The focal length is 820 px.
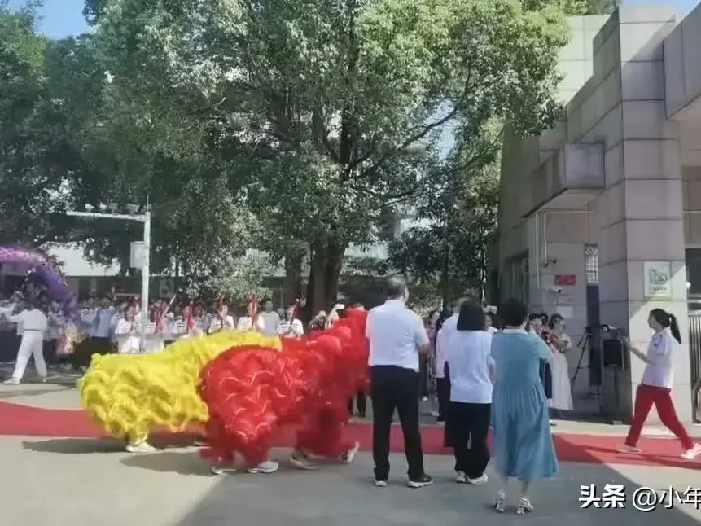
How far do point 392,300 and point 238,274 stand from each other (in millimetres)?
23252

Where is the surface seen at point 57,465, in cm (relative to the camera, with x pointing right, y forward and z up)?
(-284, 780, -196)

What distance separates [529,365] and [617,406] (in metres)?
6.57

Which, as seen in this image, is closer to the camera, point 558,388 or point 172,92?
point 558,388

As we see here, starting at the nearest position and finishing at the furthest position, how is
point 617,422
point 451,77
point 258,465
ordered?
point 258,465, point 617,422, point 451,77

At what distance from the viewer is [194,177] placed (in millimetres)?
15863

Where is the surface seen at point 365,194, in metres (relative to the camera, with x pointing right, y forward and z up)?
(0.30, 15.83, 1.33)

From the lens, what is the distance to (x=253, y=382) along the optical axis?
7.29 metres

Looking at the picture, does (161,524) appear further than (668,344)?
No

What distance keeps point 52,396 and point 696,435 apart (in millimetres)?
10362

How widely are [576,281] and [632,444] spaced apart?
6802 mm

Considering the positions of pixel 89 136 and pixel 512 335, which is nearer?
pixel 512 335

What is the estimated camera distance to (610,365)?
1167 cm

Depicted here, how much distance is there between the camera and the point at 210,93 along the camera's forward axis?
14477 millimetres

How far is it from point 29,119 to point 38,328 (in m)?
7.58

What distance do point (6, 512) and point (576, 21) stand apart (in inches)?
574

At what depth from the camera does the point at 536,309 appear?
621 inches

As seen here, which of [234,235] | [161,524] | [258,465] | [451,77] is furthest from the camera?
[234,235]

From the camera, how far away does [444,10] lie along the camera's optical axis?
14.1 metres

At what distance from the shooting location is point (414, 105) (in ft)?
47.0

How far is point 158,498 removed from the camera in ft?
21.2

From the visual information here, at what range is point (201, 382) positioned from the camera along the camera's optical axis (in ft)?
25.7

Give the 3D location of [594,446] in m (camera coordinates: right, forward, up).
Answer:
(2.77, 9.38, -2.09)
